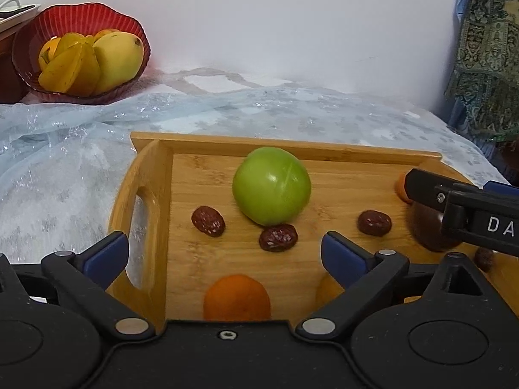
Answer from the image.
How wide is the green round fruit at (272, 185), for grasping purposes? About 5.7 cm.
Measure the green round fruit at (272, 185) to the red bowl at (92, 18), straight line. roughly 45.6 cm
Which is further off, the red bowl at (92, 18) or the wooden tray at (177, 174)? I think the red bowl.
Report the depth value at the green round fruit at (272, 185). Somewhere near 22.4 cm.
